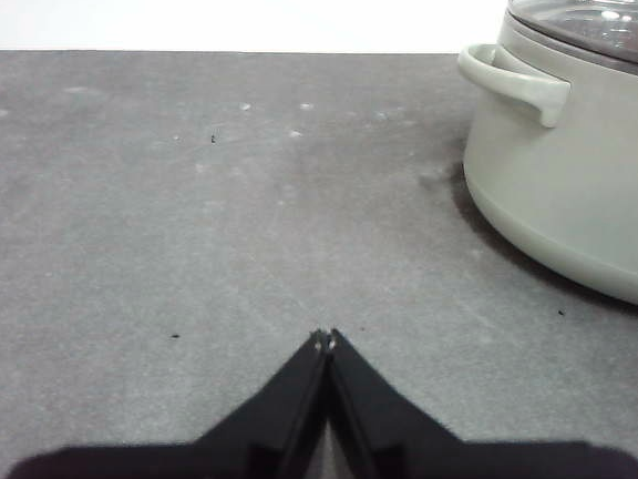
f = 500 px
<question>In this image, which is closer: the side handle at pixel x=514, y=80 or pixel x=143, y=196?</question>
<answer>the side handle at pixel x=514, y=80</answer>
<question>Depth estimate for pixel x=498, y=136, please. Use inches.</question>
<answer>~12 in</answer>
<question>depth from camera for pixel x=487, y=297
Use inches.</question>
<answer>~12 in</answer>
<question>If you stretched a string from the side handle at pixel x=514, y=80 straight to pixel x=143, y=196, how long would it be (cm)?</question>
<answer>~27 cm</answer>
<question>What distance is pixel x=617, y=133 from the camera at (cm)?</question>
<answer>~24 cm</answer>
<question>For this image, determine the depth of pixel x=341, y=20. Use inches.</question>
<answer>~27 in</answer>
